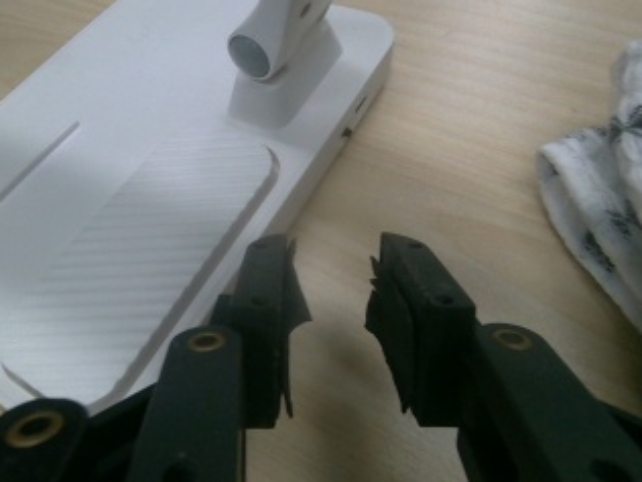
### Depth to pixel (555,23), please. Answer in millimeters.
190 millimeters.

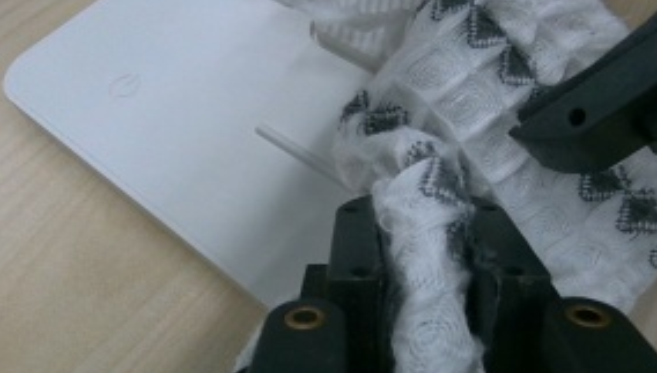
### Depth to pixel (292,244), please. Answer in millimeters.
133 millimeters.

